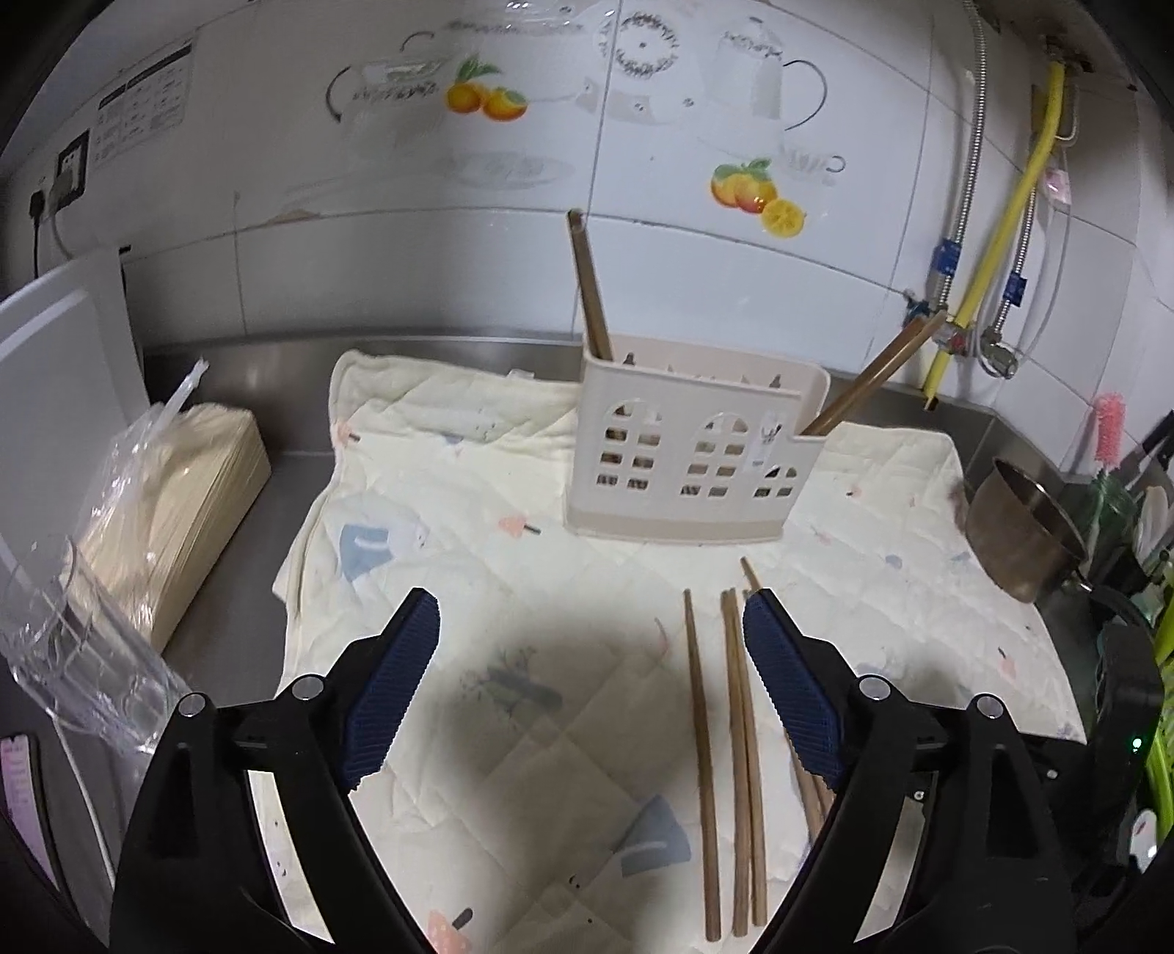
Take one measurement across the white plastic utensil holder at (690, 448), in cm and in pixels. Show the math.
Real span: about 15.3 cm
Edge pixels: (687, 542), (711, 347)
Apparent span = sqrt((711 - 687)^2 + (542 - 347)^2) = 196 px
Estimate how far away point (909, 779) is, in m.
0.04
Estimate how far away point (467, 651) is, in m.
0.25
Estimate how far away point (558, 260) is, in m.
0.35
